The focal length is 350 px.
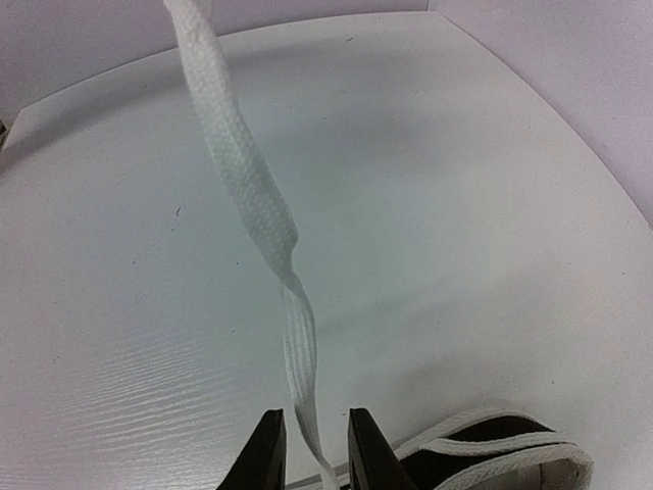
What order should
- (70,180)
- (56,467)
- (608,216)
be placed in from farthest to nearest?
(70,180), (608,216), (56,467)

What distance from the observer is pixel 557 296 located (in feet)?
0.716

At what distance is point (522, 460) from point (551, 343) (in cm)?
13.2

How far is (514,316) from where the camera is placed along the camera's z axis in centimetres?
21.2

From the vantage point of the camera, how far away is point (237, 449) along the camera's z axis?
6.85 inches

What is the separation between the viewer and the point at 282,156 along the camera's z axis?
0.961 ft

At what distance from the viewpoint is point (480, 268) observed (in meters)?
0.233

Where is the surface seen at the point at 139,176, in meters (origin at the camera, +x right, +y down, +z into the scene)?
(-0.164, -0.063, 0.287)

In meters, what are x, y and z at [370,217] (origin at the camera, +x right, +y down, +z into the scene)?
(0.038, -0.020, 0.257)

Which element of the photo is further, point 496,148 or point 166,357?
point 496,148

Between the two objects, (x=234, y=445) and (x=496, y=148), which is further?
(x=496, y=148)

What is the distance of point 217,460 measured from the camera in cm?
17.0

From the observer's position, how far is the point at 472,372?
0.639 ft

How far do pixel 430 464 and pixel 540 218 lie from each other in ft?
0.734

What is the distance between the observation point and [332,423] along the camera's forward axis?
0.183 meters

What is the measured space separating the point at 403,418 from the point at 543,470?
86 mm

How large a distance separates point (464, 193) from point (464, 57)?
10.06 inches
